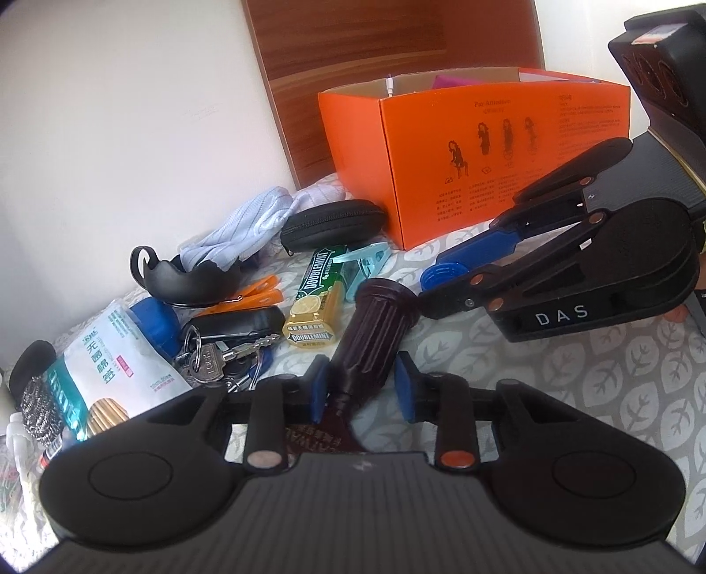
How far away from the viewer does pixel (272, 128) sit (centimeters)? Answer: Pixel (272, 128) sits about 35 cm away.
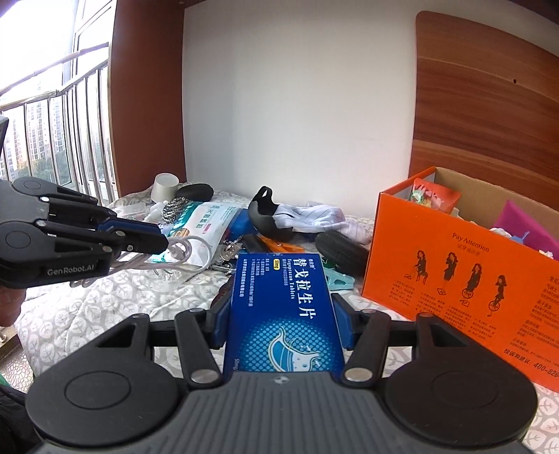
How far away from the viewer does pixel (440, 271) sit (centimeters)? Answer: Pixel (440, 271) sits about 18 cm away.
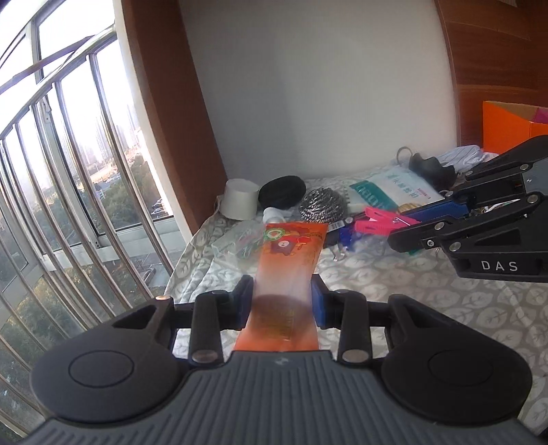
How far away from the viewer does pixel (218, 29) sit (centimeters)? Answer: Pixel (218, 29) sits about 36 cm away.
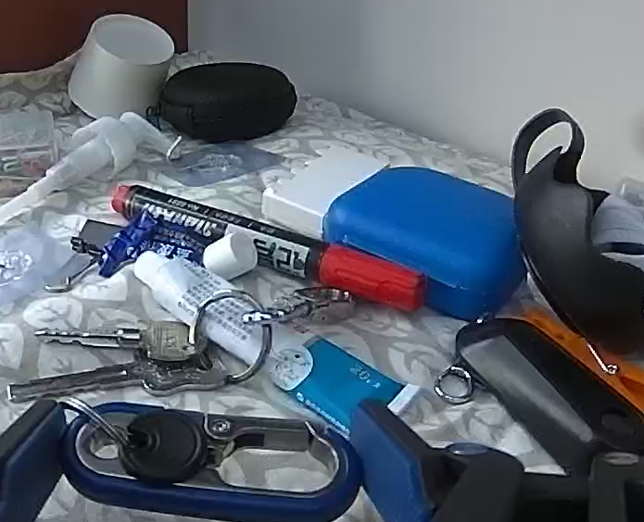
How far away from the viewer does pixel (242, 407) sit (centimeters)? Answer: Pixel (242, 407) sits about 19 cm away.
